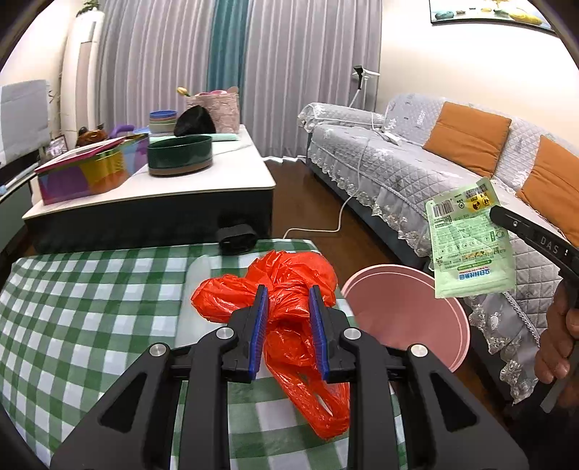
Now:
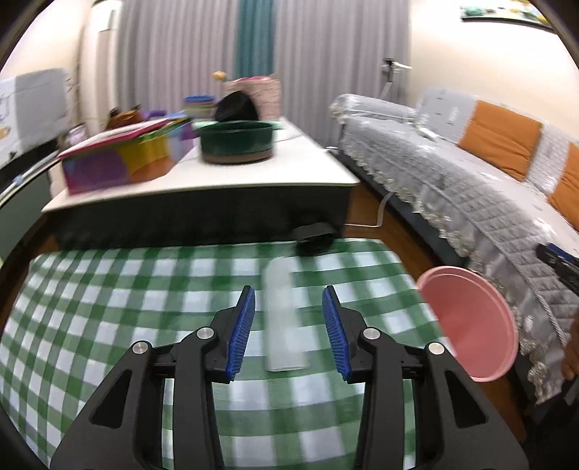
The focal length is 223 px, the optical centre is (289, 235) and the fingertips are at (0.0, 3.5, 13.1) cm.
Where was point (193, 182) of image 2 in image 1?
[140, 192]
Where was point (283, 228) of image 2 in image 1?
[214, 231]
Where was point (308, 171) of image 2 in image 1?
[237, 178]
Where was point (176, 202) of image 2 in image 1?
[125, 209]
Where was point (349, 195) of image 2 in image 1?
[272, 198]
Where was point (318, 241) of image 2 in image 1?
[241, 241]
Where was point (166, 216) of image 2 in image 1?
[119, 222]
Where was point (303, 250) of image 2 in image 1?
[226, 250]
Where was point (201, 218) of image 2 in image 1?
[148, 223]
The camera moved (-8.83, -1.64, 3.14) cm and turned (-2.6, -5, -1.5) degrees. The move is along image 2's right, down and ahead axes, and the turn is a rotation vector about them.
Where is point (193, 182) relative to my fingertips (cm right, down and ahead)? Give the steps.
In image 1: (140, 192)
Lens distortion: too large to triangulate
Depth: about 28.4 cm
Right of the camera: about -13.4 cm
Down from the camera: about -7.5 cm
From the fingertips = (right, down, depth) - fingertips = (-13.4, -7.5, 28.4) - (0.0, 3.5, 13.1) = (-13.4, -11.0, 15.3) cm
Between the fingers? no
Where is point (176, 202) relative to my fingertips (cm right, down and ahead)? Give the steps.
In image 1: (125, 209)
Lens distortion: too large to triangulate
Depth: about 27.9 cm
Right of the camera: about -15.7 cm
Down from the camera: about -4.7 cm
From the fingertips = (right, down, depth) - fingertips = (-15.7, -4.7, 27.9) - (0.0, 3.5, 13.1) = (-15.7, -8.2, 14.8) cm
Between the fingers? no
